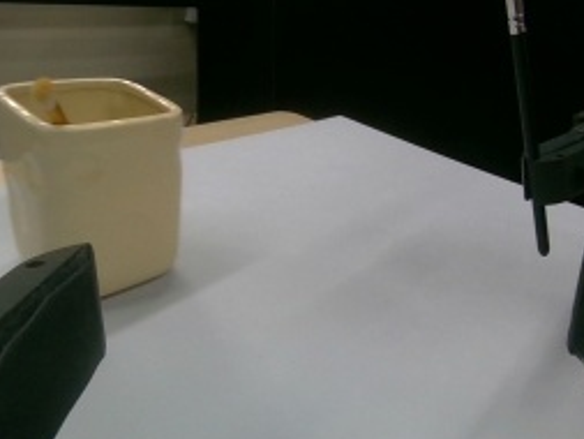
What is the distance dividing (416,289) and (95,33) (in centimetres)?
150.8

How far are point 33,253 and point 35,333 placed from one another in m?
0.24

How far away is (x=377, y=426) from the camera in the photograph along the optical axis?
0.24 m

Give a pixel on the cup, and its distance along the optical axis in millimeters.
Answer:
(91, 179), 248 millimeters

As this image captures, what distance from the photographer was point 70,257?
3.23 inches

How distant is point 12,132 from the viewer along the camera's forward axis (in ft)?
0.83

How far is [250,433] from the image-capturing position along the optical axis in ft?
0.75

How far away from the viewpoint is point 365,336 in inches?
11.82

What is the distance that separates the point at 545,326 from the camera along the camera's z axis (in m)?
0.33

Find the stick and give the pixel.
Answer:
(525, 100)

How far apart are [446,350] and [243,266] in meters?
0.14

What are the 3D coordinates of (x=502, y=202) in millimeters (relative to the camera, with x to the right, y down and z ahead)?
(214, -18, 512)

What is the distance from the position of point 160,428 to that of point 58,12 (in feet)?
4.97

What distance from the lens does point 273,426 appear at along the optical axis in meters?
0.23

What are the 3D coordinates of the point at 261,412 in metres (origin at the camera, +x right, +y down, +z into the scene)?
(-0.015, 0.094, 0.240)

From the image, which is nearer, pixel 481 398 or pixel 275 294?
pixel 481 398

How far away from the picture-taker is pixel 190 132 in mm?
625

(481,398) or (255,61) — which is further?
(255,61)

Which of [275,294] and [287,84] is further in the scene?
[287,84]
